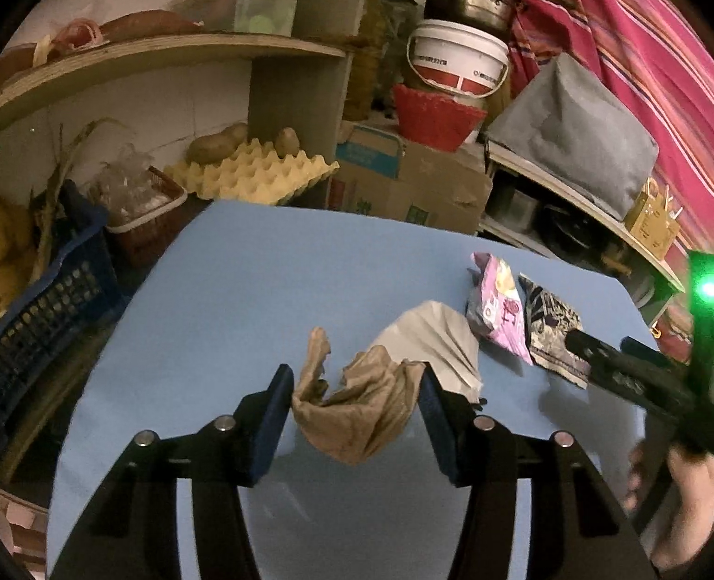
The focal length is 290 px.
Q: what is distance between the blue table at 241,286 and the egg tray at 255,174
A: Close to 355 millimetres.
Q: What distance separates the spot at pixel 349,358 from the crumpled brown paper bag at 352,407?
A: It's about 109 millimetres.
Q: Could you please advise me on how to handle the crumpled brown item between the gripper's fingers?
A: Hold it with a light, steady grip so that it doesn't tear or slip out.
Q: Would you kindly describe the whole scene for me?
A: A black two-fingered gripper is working over a blue surface with several crumpled or packaged items. Around it are cluttered shelves with containers and a cardboard box, and a striped cloth hangs at the upper right. Part of a hand and a second dark device with a green light appear at the right edge.
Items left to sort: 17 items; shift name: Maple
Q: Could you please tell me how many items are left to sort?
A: 17 items
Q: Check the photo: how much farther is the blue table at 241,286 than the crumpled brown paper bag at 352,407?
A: 140 millimetres, approximately.
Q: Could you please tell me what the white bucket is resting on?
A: The white bucket is sitting on top of a red container.
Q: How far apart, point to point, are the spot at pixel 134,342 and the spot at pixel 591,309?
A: About 515 millimetres, straight-line.
